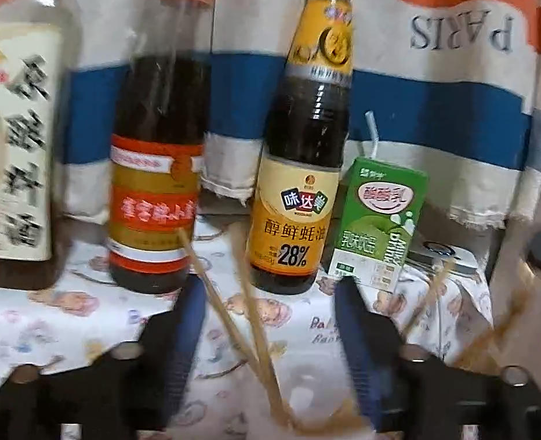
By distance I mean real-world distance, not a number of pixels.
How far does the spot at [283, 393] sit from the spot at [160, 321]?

~20.0 centimeters.

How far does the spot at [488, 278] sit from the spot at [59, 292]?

~44.5 centimeters.

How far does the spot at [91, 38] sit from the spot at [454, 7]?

~30.3 centimeters.

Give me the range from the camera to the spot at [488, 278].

~38.0 centimeters.

